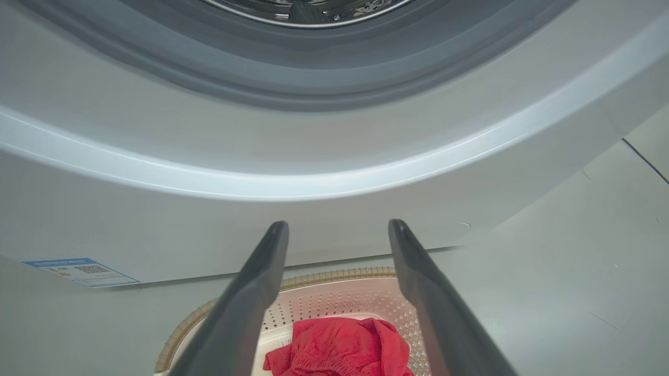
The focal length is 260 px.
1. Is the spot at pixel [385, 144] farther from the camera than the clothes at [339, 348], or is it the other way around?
The clothes at [339, 348].
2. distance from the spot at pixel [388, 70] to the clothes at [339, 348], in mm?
236 mm.
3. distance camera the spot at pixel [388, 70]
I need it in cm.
13.8 cm.
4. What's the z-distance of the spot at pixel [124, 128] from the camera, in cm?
14.2 cm.
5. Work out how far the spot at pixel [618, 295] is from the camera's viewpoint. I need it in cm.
43.0 cm.
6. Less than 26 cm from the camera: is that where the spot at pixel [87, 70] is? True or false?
True.
